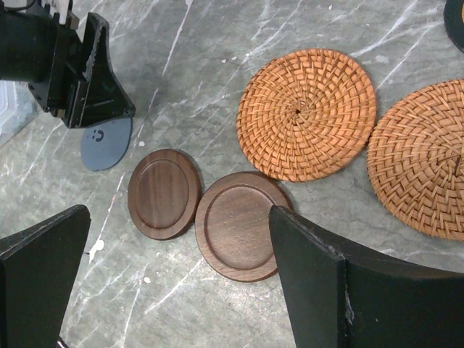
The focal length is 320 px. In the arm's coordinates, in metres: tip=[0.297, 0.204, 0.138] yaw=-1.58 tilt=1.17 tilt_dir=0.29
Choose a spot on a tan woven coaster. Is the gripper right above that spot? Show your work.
Tan woven coaster: at (307, 108)
Going straight down, the gripper lands at: (271, 222)
Error right in the image ≈ 0.035 m
Error up in the image ≈ 0.086 m
Image right, in the arm's axes = (cos(yaw), sin(yaw)) = (cos(-1.58), sin(-1.58)) = (-0.009, -1.000)
Image up, in the arm's axes = (-sin(yaw), cos(yaw)) = (1.000, -0.009)
Move = error right · image right + error up · image up = 0.035 · (-0.009, -1.000) + 0.086 · (1.000, -0.009) = (0.086, -0.036) m
Goal = tip + move = (0.297, 0.204) + (0.086, -0.036) = (0.383, 0.168) m
Length of the move = √(0.086² + (-0.036)²) = 0.093 m
Lined up (within 0.02 m)? 0.093 ≥ 0.02, so no
